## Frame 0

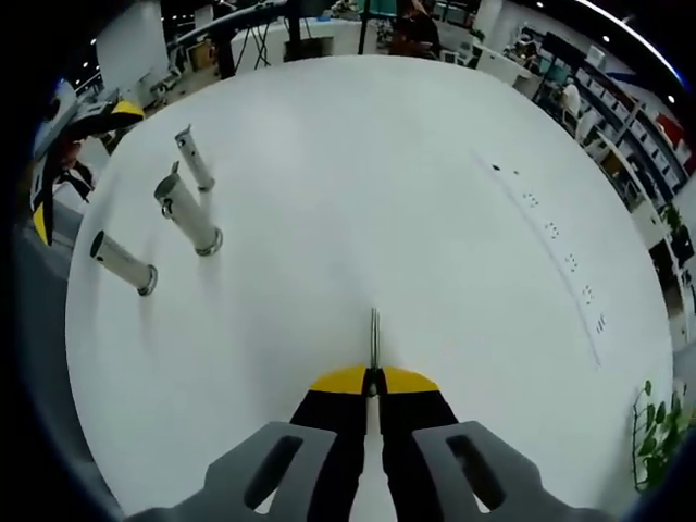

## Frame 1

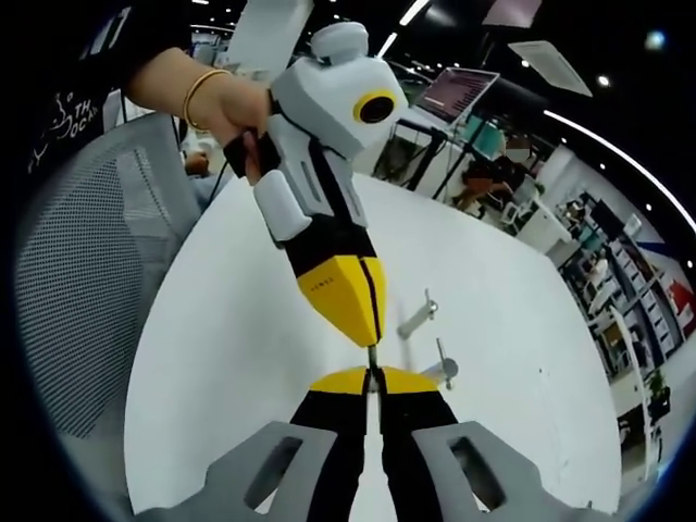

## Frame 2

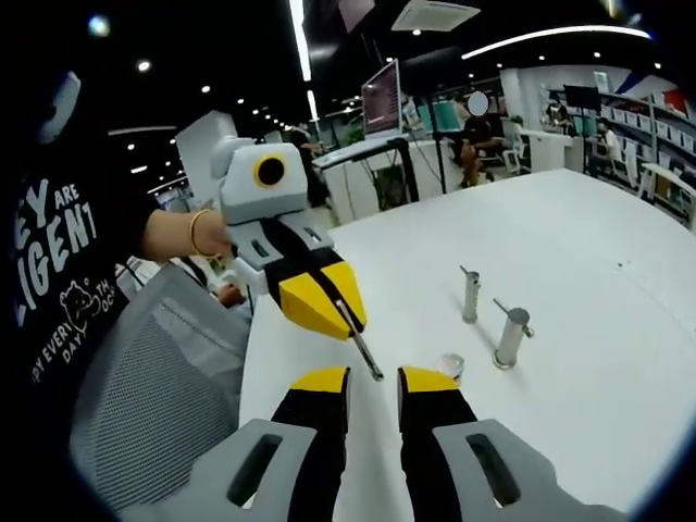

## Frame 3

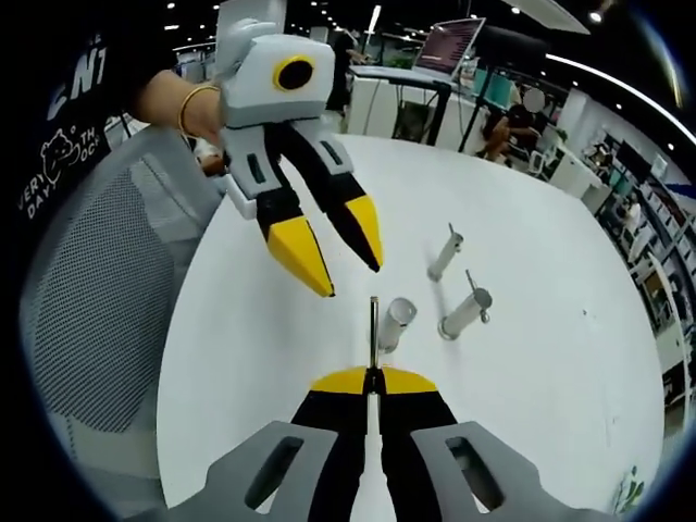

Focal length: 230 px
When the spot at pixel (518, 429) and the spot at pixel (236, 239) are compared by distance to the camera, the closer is the spot at pixel (518, 429).
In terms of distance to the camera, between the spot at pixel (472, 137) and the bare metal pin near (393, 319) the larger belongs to the spot at pixel (472, 137).
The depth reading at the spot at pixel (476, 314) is 167 mm.
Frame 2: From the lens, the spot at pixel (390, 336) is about 252 mm away.
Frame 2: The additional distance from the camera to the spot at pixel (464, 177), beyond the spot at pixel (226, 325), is 1808 mm.
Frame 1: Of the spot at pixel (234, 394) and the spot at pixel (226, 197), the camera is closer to the spot at pixel (234, 394).
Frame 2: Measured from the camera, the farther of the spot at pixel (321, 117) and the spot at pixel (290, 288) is the spot at pixel (321, 117).
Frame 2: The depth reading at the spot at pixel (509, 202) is 471 mm.
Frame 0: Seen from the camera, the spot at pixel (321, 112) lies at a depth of 235 mm.
